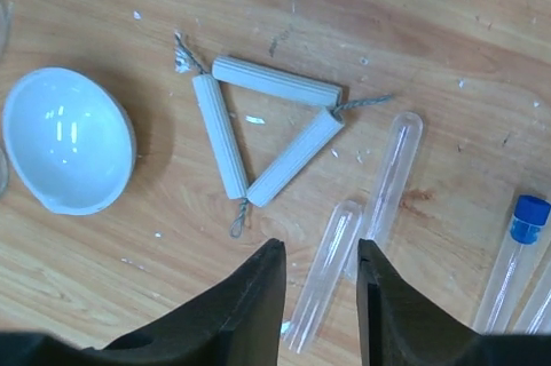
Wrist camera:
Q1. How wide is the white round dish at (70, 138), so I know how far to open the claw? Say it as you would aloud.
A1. seven centimetres

